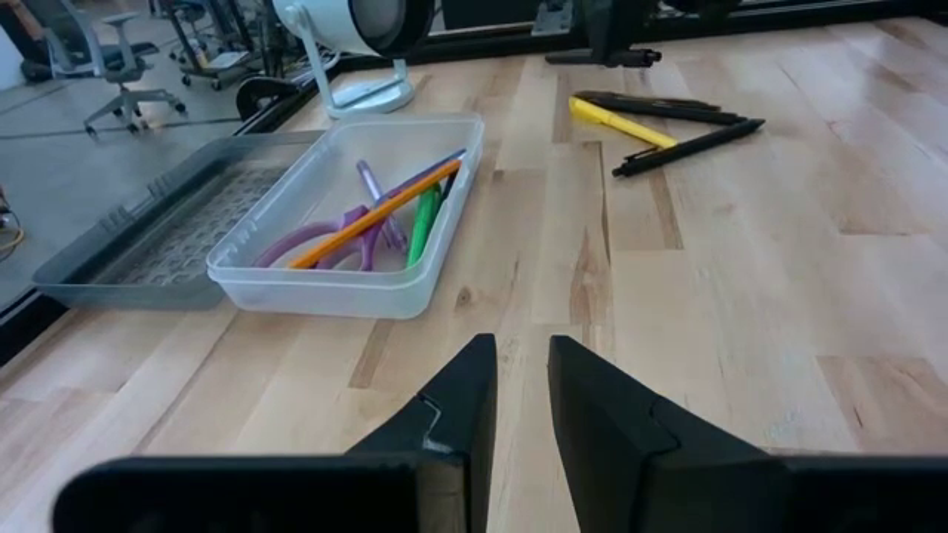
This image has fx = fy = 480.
In the wrist camera image, the vertical offset of the yellow marker near x=584, y=110 from the gripper's pointing line is 44 mm up.
The left-right offset of the green pen with respect to the end effector is 48 mm to the left.
Relative to my fingers, the purple-handled scissors near x=314, y=230 is on my left.
